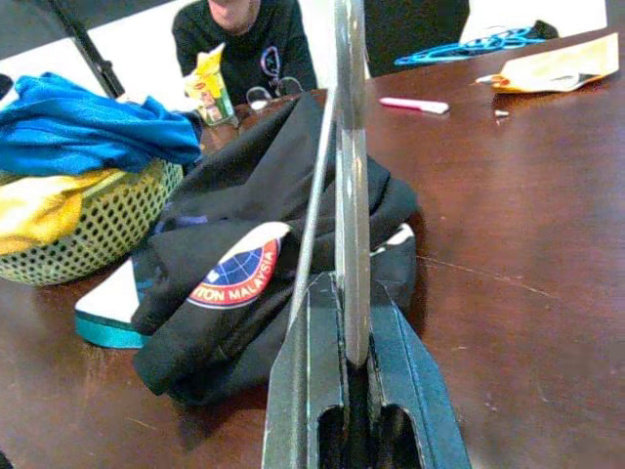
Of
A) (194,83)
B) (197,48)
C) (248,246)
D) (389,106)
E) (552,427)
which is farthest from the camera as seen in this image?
(197,48)

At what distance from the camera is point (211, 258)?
0.229 meters

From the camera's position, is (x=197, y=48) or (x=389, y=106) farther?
(x=197, y=48)

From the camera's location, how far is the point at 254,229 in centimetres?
22.8

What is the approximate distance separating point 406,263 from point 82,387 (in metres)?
0.234

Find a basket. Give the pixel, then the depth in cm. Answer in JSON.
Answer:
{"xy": [88, 230], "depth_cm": 36.9}

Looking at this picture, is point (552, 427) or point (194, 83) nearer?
point (552, 427)

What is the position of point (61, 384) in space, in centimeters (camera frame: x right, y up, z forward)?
(-18.1, -11.0, 28.1)

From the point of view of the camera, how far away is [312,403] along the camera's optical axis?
0.066 meters

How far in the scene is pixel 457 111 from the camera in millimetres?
445

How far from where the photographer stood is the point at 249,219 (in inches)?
10.44

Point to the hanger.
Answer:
[350, 147]

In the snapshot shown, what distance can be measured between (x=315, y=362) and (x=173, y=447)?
6.93 inches

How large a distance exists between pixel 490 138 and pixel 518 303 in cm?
21.1

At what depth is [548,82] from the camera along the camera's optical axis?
0.395m

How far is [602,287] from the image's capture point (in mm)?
199

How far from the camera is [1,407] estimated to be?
282 millimetres

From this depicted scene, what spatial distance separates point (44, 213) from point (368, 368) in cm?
34.7

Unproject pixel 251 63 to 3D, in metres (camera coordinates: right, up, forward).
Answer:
(-0.171, 0.454, 1.081)
